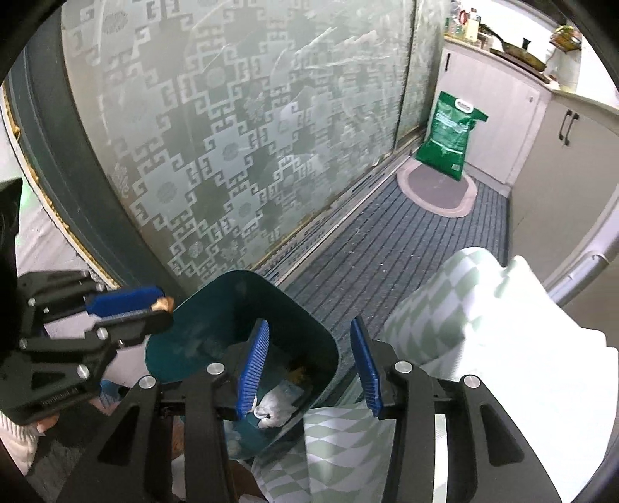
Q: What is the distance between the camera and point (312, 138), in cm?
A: 43.6 cm
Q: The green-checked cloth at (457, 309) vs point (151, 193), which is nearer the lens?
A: the green-checked cloth at (457, 309)
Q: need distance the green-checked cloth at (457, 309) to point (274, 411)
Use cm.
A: 45.0 cm
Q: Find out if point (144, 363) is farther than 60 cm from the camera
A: no
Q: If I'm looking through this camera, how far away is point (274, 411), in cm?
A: 43.7 cm
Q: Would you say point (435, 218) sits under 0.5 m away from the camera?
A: no
